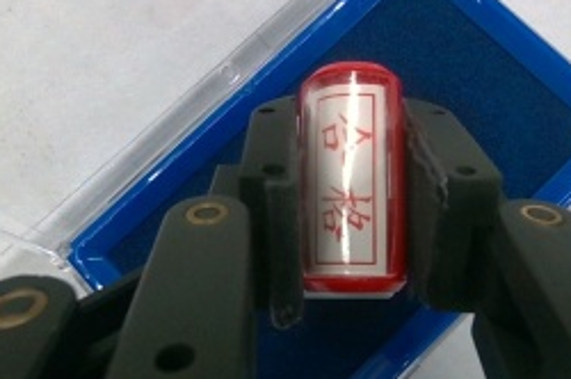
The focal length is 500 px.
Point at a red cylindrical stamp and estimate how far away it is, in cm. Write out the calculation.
Location: (350, 103)
Edge pixels: (350, 62), (355, 295)
Size in the image = √((355 - 350)² + (295 - 62)²) = 233 px
True size ≈ 4.9 cm
Depth = focal length × true size / size in the image = 500 × 4.9 / 233 = 10.5 cm
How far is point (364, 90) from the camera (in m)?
0.105
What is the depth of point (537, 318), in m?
0.065
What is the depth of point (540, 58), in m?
0.131
